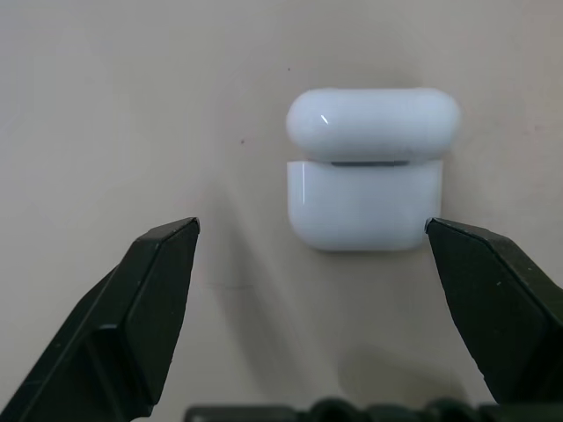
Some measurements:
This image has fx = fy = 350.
If you measured straight from pixel (344,149) to pixel (223,235) with a ruler, what would you get? Tell me briefly. -> 5.3 cm or so.
How long would a straight line from pixel (399,224) to pixel (537,128) be? Tell me briefly. -> 6.0 cm
I want the depth gap: how far behind pixel (399,224) is pixel (223,235)? Tell me briefly. -> About 2.0 cm.
